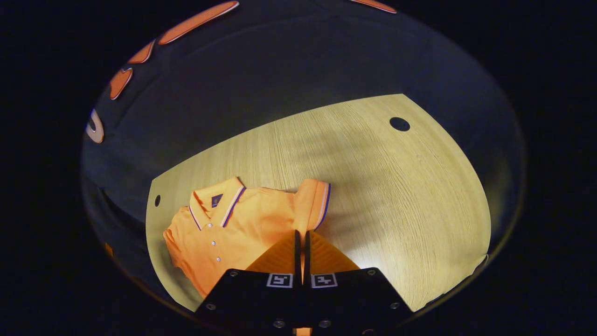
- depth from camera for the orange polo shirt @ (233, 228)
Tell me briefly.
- Seen from the camera, the orange polo shirt @ (233, 228) lies at a depth of 25.2 cm.
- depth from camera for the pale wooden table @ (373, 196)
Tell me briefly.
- Seen from the camera, the pale wooden table @ (373, 196) lies at a depth of 23.2 cm.
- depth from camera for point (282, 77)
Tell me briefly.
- Seen from the camera, point (282, 77) lies at a depth of 26.0 cm.
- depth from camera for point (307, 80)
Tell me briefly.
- Seen from the camera, point (307, 80) lies at a depth of 27.8 cm.
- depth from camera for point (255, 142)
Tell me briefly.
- Seen from the camera, point (255, 142) lies at a depth of 37.5 cm.
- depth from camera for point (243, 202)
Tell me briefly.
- Seen from the camera, point (243, 202) lies at a depth of 27.9 cm.
